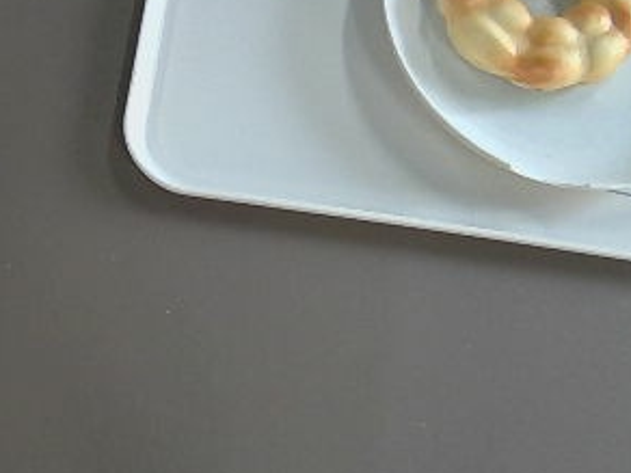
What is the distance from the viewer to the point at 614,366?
0.484 metres

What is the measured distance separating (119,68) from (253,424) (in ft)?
0.610

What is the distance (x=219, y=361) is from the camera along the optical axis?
45.5cm

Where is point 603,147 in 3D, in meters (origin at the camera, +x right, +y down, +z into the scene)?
(0.139, -0.043, 0.509)

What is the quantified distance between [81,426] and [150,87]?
16.7cm

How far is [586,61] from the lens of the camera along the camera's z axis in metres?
0.496

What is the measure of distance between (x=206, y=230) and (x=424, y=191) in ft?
0.351

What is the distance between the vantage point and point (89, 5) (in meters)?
0.498

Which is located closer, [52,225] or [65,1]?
[52,225]

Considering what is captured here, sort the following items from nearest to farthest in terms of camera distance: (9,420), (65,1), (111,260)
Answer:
(9,420) < (111,260) < (65,1)

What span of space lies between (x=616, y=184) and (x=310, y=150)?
0.141 meters

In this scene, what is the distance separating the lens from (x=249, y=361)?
0.458 metres

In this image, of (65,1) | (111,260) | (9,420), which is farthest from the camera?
(65,1)

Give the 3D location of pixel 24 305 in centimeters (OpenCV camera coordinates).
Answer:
(-13.3, 3.2, 44.9)

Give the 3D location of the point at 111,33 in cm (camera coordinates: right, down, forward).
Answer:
(-10.2, -10.2, 49.6)

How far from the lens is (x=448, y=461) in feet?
1.504

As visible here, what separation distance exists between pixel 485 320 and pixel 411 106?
11.1cm

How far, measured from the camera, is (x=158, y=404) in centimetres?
44.6

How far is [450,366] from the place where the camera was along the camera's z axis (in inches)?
18.57

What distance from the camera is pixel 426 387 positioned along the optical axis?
0.467 m

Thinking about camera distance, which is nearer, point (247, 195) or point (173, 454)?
point (173, 454)

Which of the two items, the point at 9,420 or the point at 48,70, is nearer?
the point at 9,420

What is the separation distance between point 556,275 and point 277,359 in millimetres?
140
